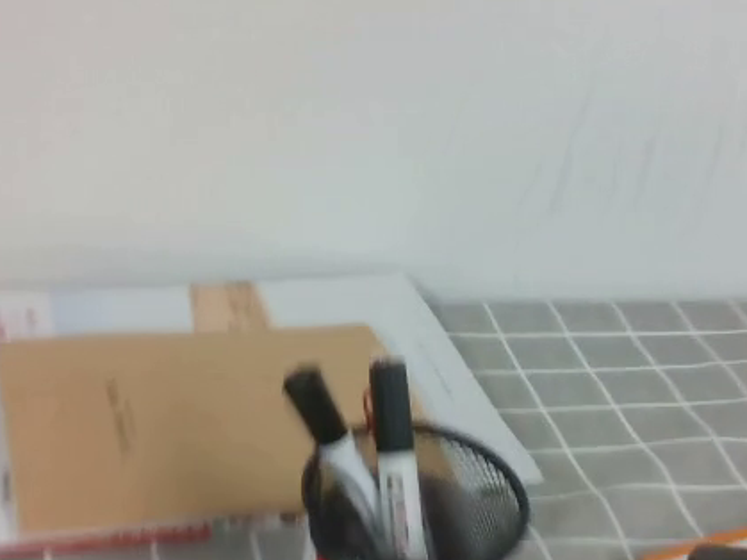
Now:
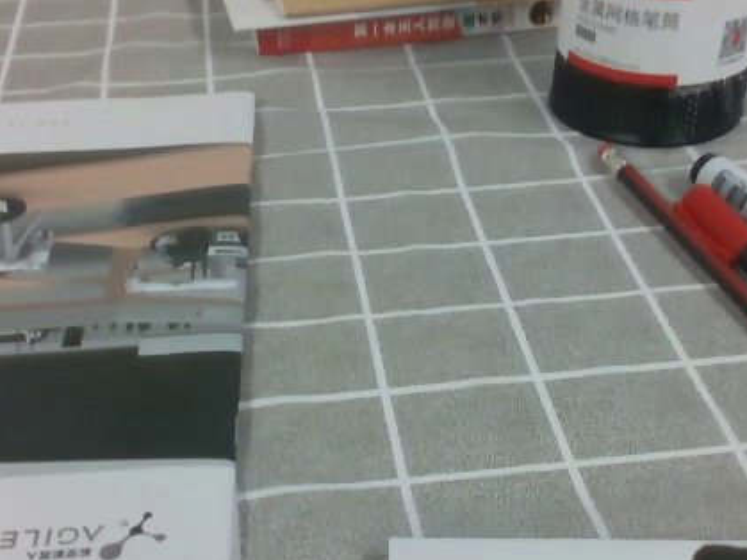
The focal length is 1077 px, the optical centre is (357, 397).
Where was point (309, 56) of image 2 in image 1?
[47, 558]
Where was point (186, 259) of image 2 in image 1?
out of view
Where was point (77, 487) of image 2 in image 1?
out of view
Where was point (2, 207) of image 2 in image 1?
out of view
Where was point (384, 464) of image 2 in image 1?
out of view
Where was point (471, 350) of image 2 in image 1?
out of view
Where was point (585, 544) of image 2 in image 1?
out of view
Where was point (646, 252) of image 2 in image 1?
out of view
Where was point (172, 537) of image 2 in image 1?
out of view
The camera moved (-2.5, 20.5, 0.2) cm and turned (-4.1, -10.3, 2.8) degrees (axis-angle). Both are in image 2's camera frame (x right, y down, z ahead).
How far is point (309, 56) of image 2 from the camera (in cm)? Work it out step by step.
Same point in image 1: (47, 558)
Lens distortion: small
Corrected for the turn = (47, 558) rotated by (4.1, 10.3, -2.8) degrees = (256, 485)
Shift in y = 485 - 56 = 429 px
Pixels from centre = 485 - 397 = 88 px
Depth = (focal length * move down - pixels from centre * move ahead) / shift = (1077 * 20.5 - 88 * 0.2) / 429 = (22078.5 - 17.6) / 429 = 22060.9 / 429 = 51.4 cm
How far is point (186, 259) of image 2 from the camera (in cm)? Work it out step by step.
Same point in image 1: out of view, so can't triangulate
Depth by eye: about 38.3 cm
